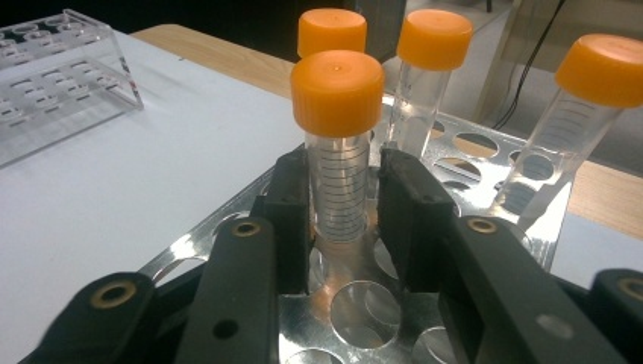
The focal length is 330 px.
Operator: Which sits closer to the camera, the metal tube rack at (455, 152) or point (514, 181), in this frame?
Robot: point (514, 181)
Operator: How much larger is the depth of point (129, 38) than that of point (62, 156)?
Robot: 19.1 cm
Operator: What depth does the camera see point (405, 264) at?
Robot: 8.1 cm
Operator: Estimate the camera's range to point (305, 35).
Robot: 9.1 cm
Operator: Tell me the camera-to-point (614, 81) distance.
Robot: 7.9 cm
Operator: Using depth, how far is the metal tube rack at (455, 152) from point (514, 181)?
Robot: 3.2 cm
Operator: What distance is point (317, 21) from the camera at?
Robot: 8.9 cm
